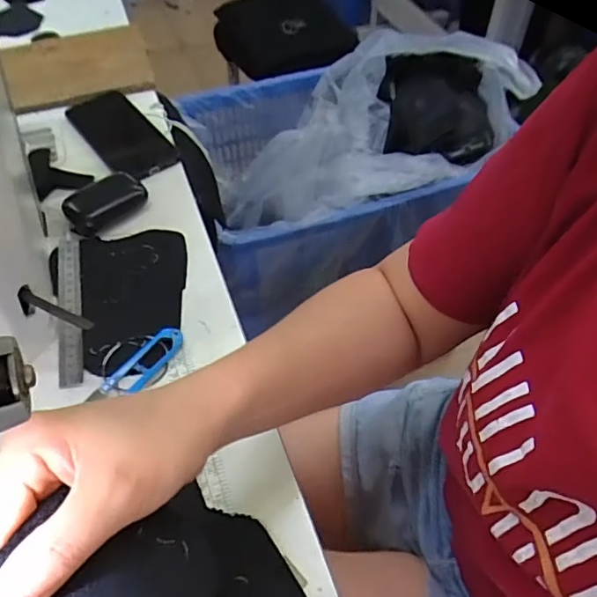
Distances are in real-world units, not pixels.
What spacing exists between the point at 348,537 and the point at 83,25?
1421mm

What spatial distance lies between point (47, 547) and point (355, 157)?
82.5cm

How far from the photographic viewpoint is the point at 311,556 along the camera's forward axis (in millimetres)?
376

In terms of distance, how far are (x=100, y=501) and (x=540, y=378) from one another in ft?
0.711

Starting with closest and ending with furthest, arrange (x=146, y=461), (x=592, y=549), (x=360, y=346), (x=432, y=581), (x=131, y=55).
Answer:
1. (x=146, y=461)
2. (x=592, y=549)
3. (x=360, y=346)
4. (x=432, y=581)
5. (x=131, y=55)

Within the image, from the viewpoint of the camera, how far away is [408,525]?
1.793 feet

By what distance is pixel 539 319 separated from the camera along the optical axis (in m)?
0.283

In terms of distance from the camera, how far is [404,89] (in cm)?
94.0

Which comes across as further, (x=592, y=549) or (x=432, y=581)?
(x=432, y=581)

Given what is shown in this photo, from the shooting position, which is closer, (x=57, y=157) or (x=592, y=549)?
(x=592, y=549)

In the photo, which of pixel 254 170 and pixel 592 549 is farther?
pixel 254 170

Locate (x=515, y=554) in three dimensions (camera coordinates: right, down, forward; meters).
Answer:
(0.123, 0.144, 0.300)

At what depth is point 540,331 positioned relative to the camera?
11.06 inches

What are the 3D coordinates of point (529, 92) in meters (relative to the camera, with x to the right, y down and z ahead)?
(0.331, -0.295, 0.762)

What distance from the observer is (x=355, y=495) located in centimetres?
56.3

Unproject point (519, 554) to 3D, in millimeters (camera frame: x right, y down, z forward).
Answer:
(124, 143, 298)

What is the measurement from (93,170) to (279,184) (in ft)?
1.347

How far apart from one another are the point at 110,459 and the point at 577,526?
0.223 meters

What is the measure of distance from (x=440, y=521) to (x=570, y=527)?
253 mm

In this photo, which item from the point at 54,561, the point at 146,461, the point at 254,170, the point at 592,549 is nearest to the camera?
the point at 54,561

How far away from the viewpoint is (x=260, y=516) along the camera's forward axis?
39.1 centimetres

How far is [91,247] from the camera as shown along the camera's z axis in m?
0.545

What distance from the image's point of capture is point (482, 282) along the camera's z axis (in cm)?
33.4
